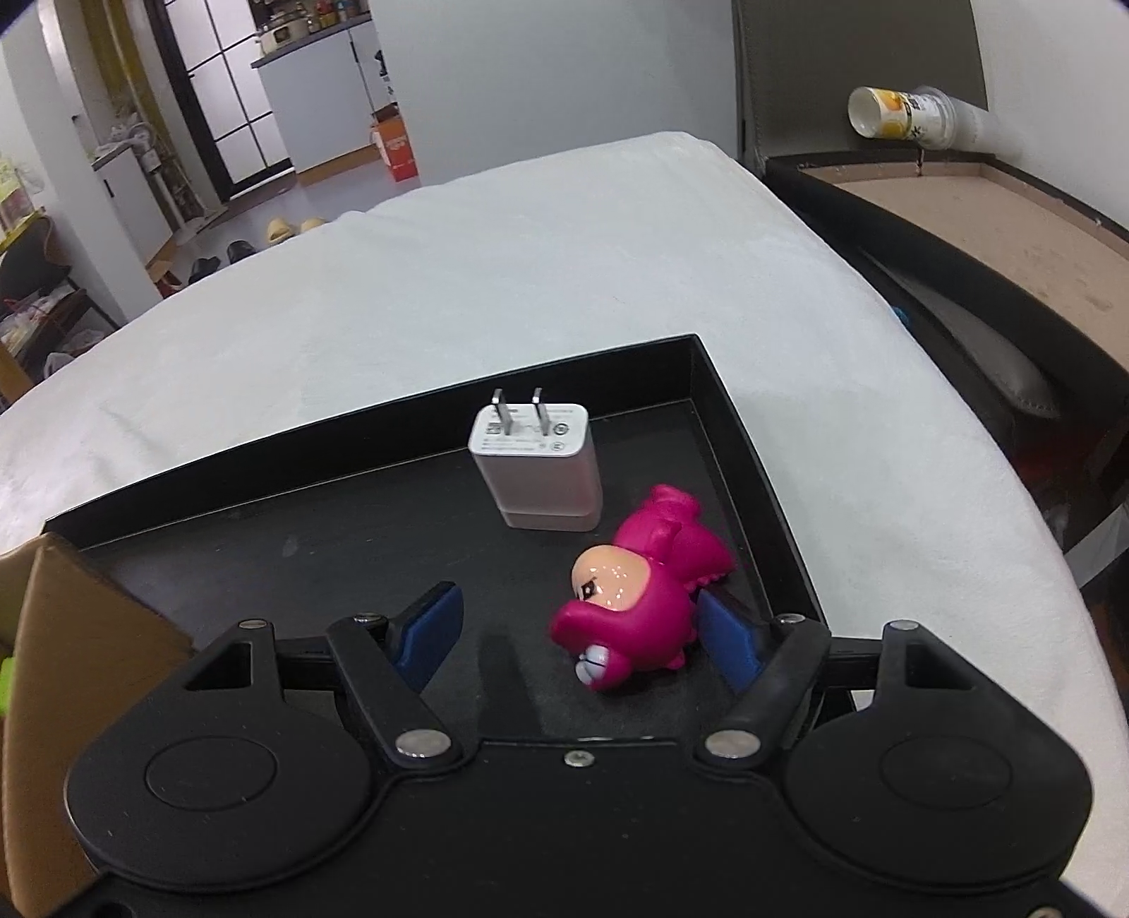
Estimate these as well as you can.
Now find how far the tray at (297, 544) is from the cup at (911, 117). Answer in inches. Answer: 26 in.
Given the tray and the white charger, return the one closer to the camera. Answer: The white charger.
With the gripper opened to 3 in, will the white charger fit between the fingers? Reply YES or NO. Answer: YES.
